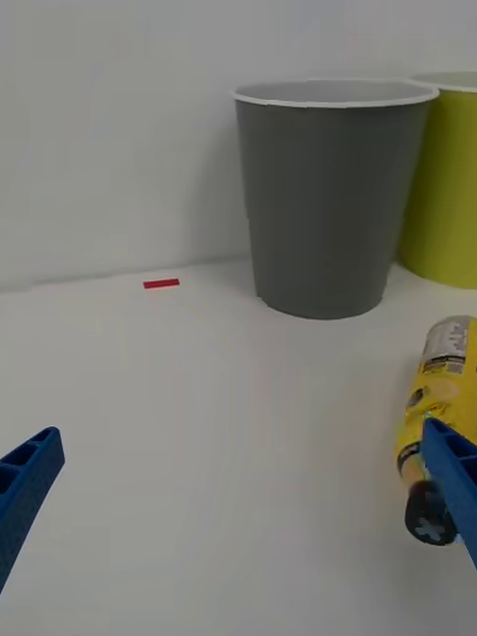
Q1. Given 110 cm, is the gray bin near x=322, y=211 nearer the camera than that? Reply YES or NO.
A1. YES

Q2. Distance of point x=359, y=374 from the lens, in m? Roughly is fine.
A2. Somewhere near 0.45 m.

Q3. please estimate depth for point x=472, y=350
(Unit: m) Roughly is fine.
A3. The depth is 0.38 m.

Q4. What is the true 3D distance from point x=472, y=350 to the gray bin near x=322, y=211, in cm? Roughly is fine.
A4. Around 18 cm.

